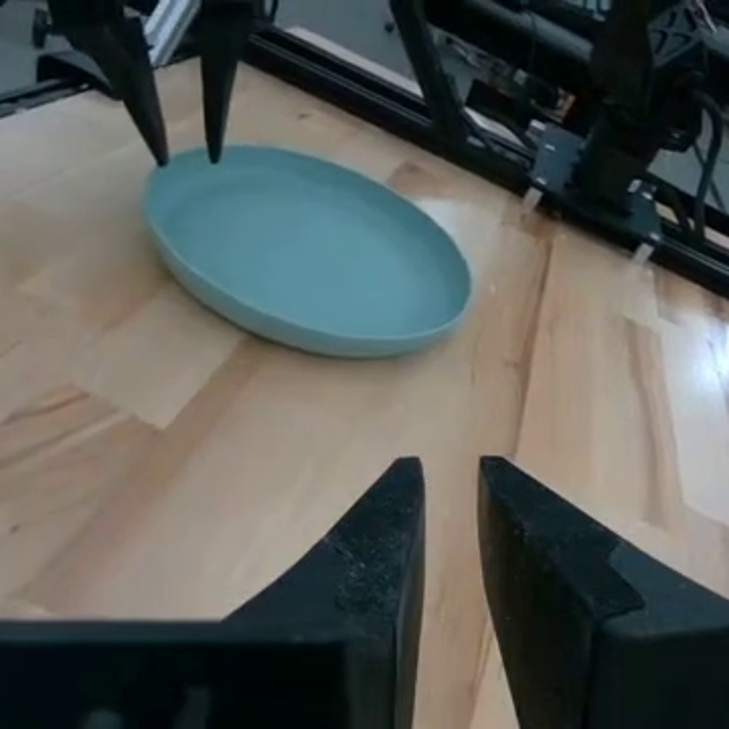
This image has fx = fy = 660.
my fingertips and the pale teal plate seen at (x=298, y=246): how far apart? No need to be exact. Write numbers in words. Answer: Twenty-nine centimetres.
